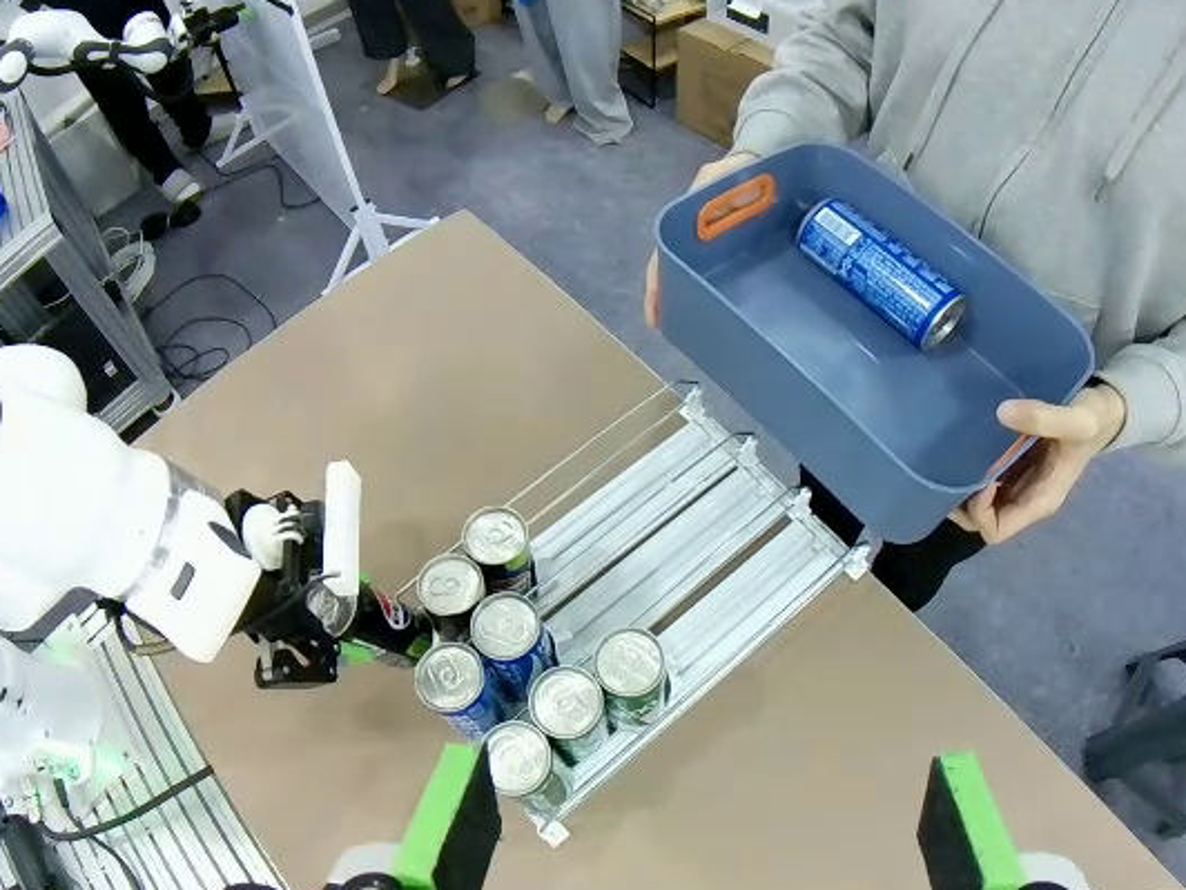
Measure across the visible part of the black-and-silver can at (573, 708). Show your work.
Real size ≈ 5.0 cm
Endpoints: (544, 732), (599, 687)
Size in pixels = √((599 - 544)² + (732 - 687)²) = 71 px
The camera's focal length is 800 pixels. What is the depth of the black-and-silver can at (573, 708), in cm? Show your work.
Distance = focal length × real size / size in pixels = 800 × 5.0 / 71 = 56.3 cm
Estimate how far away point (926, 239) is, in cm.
56.7
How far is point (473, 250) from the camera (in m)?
0.901
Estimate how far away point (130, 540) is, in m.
0.352
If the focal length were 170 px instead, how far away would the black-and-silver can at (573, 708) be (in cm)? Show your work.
Distance = focal length × real size / size in pixels = 170 × 5.0 / 71 = 12.0 cm
